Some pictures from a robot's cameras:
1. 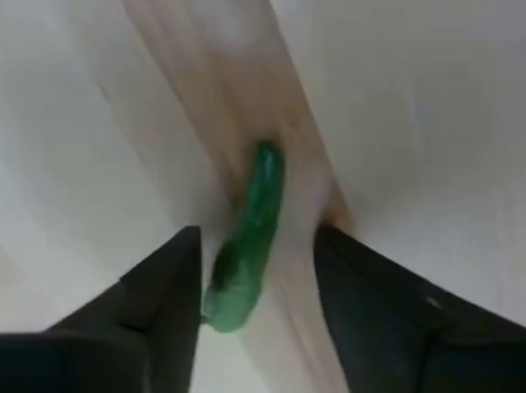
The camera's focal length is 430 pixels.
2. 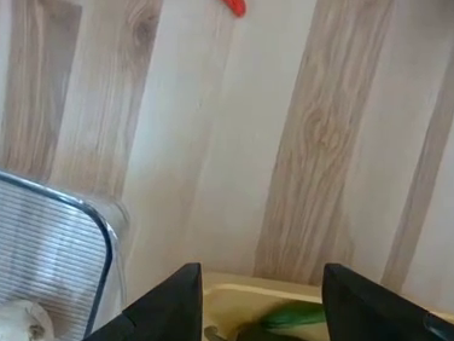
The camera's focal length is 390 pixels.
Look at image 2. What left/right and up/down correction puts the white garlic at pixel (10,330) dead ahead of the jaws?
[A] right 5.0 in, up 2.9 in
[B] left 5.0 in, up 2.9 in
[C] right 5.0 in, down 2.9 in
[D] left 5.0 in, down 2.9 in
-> D
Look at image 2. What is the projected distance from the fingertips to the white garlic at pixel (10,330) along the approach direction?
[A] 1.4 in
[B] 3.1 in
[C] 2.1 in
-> B
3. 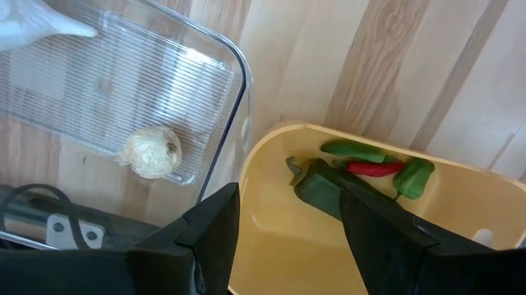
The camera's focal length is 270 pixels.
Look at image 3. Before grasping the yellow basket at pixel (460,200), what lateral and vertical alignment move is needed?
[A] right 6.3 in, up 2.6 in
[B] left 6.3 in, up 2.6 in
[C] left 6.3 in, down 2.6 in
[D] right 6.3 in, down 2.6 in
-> D
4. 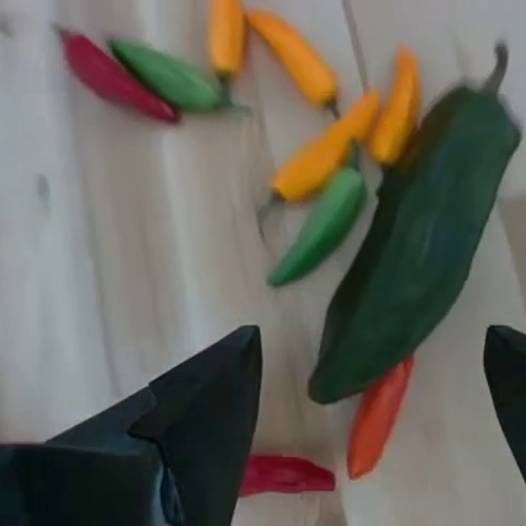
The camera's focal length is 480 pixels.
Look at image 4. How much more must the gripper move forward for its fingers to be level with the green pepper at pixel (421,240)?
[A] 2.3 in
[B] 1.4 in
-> A
